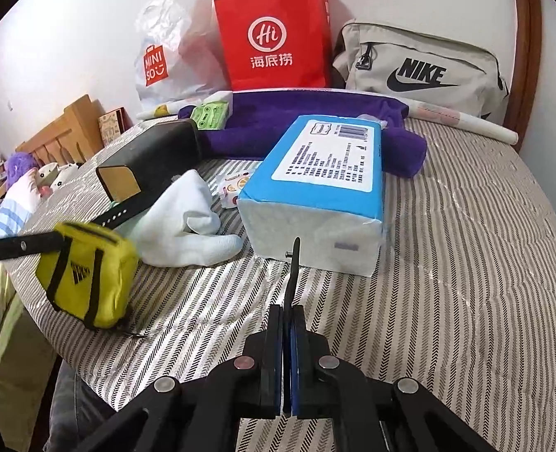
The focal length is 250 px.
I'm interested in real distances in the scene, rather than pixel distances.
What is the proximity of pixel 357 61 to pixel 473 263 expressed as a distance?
443 mm

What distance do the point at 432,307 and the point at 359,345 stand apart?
59 millimetres

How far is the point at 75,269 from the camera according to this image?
13.9cm

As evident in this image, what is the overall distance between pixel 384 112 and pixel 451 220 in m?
0.209

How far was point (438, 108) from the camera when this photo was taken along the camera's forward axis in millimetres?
361

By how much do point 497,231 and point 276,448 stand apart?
0.266m

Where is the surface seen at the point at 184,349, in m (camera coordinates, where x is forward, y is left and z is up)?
(0.145, 0.063, -0.080)

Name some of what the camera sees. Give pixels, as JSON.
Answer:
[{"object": "black strap", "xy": [295, 264]}]

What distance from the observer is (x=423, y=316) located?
0.461ft

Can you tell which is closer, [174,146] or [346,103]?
[174,146]

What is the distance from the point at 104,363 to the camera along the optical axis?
0.449 feet

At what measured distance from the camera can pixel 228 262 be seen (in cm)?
19.4

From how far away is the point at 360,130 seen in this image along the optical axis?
21.0 centimetres

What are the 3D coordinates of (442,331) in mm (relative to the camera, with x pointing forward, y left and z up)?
(130, -108, -67)

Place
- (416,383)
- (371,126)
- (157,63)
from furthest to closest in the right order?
1. (157,63)
2. (371,126)
3. (416,383)

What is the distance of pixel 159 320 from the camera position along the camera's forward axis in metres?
0.163

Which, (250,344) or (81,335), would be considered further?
(81,335)

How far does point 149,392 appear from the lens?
0.187ft
